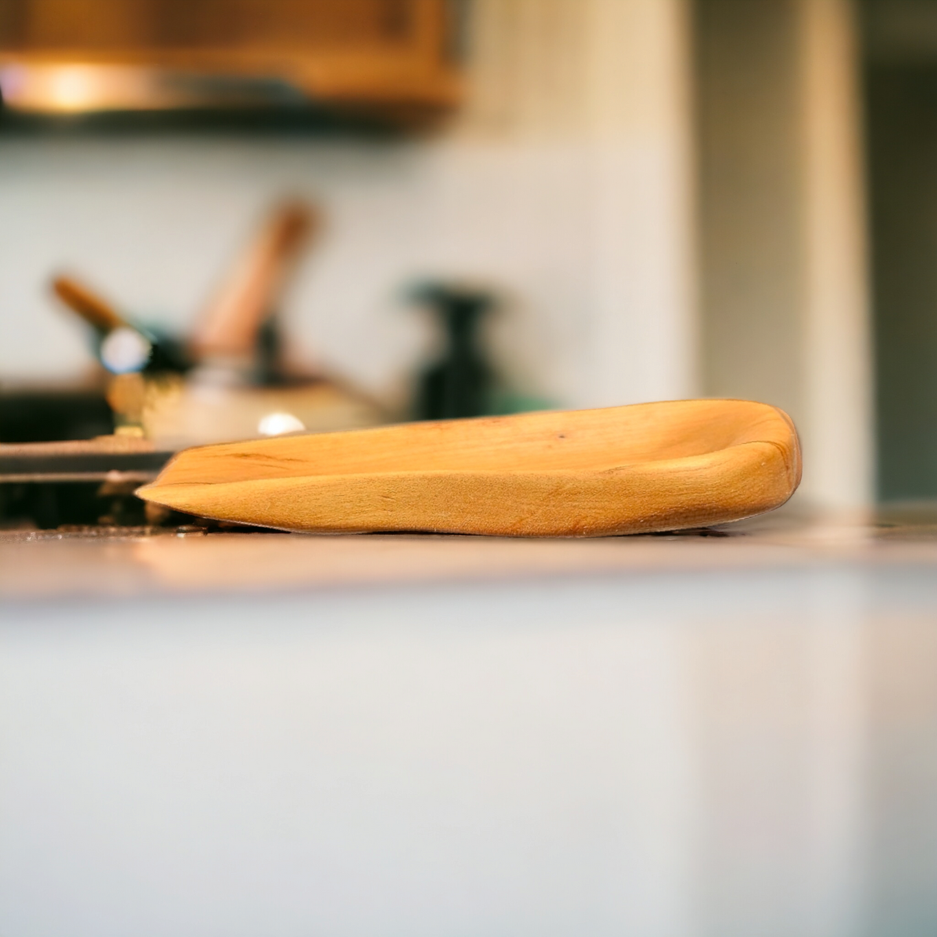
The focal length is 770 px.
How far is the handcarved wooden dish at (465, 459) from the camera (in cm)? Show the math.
Edge pixels: (140, 496), (799, 442)
Actual size ≈ 25.2 cm
Apparent size = sqrt((799 - 140)^2 + (496 - 442)^2) = 661 px
Distance from the camera = focal length * actual size / apparent size = 770 * 25.2 / 661 = 29.4 cm
